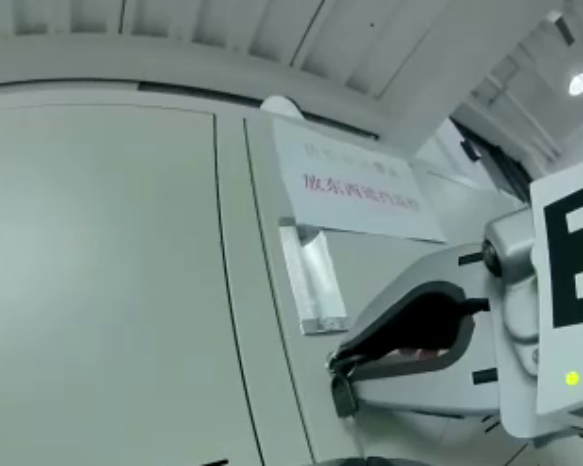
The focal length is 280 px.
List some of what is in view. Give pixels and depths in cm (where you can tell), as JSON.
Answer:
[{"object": "pale grey locker door", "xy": [66, 334]}, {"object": "paper notice", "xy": [363, 195], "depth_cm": 33.2}]

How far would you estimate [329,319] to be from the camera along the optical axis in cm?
21.2

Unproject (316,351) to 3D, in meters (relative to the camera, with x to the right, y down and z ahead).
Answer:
(0.015, 0.084, 0.192)

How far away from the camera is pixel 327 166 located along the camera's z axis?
0.34m

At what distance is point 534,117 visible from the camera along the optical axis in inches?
162.34

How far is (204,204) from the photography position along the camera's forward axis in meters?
0.24

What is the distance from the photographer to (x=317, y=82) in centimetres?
138.7

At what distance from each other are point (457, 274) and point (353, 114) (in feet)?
4.67

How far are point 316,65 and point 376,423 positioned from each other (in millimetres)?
1561

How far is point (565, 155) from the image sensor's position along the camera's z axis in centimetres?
450.3

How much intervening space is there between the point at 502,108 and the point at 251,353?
552.7 centimetres

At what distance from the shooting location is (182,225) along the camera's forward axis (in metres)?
0.23

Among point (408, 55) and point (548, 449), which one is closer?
point (548, 449)

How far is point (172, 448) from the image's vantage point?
5.11 inches

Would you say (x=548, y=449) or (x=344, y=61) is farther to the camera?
(x=344, y=61)

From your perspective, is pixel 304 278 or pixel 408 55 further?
pixel 408 55

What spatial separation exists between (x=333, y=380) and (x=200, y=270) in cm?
12.0

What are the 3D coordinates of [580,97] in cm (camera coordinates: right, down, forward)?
(493.2, -300.6, 366.4)
